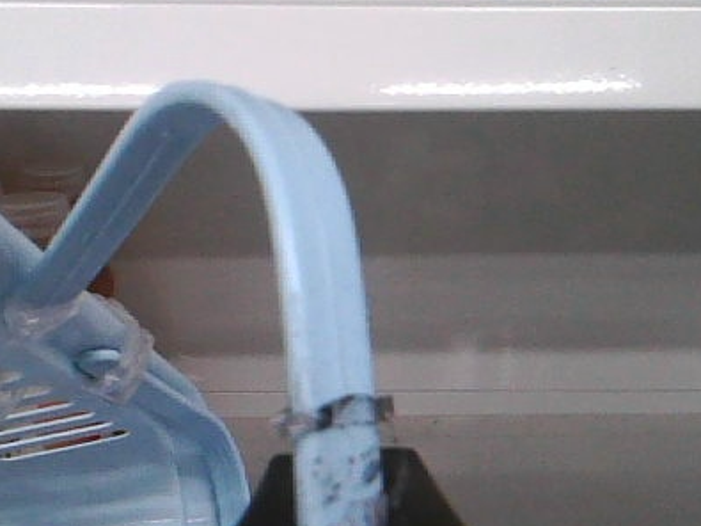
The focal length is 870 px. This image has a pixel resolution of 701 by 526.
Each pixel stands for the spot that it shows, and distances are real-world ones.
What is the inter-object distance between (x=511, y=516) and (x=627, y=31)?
14.11 inches

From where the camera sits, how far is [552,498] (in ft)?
1.84

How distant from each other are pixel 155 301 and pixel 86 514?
340 mm

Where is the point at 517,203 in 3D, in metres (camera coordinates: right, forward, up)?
(0.115, 0.610, 0.041)

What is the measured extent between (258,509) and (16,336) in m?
0.11

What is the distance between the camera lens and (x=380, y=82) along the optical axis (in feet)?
0.82

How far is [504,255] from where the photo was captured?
622 mm

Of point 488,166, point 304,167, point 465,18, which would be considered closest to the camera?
point 304,167

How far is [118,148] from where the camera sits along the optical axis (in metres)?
0.14

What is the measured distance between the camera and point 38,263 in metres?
0.17

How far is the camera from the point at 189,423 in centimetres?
28.2

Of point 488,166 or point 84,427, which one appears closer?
point 84,427

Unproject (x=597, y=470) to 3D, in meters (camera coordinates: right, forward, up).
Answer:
(0.167, 0.598, -0.140)

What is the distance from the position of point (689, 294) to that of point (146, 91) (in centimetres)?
48.9

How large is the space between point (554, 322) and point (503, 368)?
0.05 m

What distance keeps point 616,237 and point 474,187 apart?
0.353 feet

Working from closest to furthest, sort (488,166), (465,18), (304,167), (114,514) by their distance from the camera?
(304,167) → (465,18) → (114,514) → (488,166)

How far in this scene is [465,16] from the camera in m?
0.24

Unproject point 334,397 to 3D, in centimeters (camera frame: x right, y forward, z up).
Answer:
(-0.2, 9.6, -1.5)

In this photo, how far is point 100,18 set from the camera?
24.8 centimetres

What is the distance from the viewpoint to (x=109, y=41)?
0.25 meters

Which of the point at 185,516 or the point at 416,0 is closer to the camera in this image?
the point at 416,0

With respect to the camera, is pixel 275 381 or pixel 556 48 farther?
pixel 275 381
